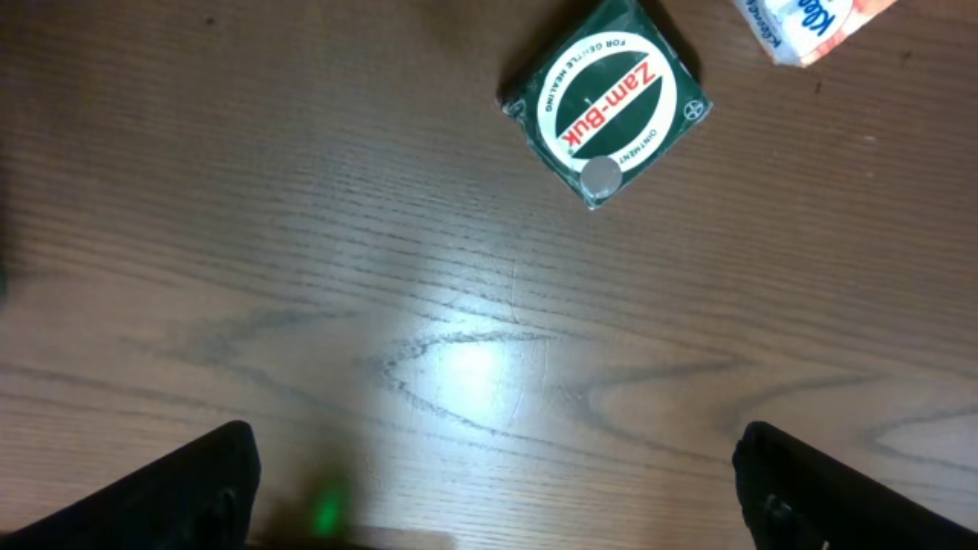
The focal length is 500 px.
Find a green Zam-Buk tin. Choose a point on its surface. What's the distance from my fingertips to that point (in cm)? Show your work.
Where the fingertips would meet: pixel (488, 451), depth ≈ 9.5 cm
Green Zam-Buk tin: pixel (605, 106), depth ≈ 19.7 cm
Forward = object depth − fingertip depth = 19.7 − 9.5 = 10.2 cm
Right of the fingertips ≈ 4.6 cm
Down from the fingertips ≈ -10.1 cm
Distance = √(forward² + right² + down²) = √(10.2² + 4.6² + (-10.1)²) = 15.1 cm
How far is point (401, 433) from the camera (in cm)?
29.9
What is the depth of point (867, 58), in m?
0.21
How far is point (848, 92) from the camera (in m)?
0.22
